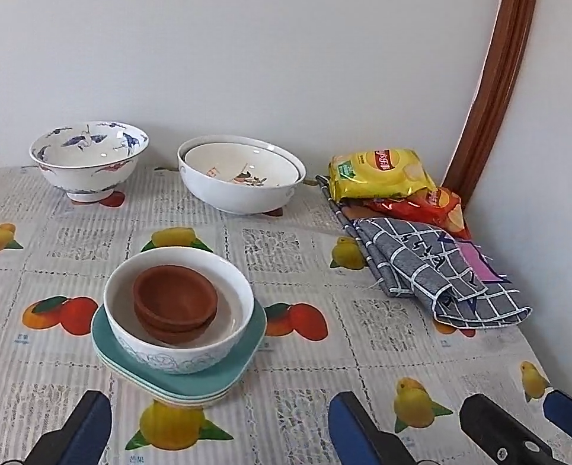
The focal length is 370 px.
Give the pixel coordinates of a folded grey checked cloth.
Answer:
(443, 267)

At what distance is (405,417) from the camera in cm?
32.2

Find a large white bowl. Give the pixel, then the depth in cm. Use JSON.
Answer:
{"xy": [241, 193], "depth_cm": 48.2}

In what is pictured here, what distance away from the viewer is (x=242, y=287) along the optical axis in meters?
0.311

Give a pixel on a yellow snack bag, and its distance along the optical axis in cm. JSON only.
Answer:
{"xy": [380, 172], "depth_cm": 61.7}

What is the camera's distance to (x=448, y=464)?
11.23 inches

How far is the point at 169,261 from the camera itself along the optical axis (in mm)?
322

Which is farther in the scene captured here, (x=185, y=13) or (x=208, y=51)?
(x=208, y=51)

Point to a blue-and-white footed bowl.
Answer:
(90, 160)

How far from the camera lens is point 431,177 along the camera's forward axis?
82.4cm

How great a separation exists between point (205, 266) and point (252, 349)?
0.293 ft

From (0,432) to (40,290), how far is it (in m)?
0.172

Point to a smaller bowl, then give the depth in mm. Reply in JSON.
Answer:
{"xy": [226, 166], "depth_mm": 617}

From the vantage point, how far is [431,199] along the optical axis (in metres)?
0.643

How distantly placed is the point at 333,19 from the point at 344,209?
0.346m

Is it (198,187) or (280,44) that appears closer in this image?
(198,187)

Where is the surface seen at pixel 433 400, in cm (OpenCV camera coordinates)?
(17.1, 17.3, 35.0)

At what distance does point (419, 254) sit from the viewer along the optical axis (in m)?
0.524

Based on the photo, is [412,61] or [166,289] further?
[412,61]

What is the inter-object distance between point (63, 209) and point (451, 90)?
2.561 feet

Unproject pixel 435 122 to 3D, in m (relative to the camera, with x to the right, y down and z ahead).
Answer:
(0.335, -0.253, 0.740)

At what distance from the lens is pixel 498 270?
0.558 metres
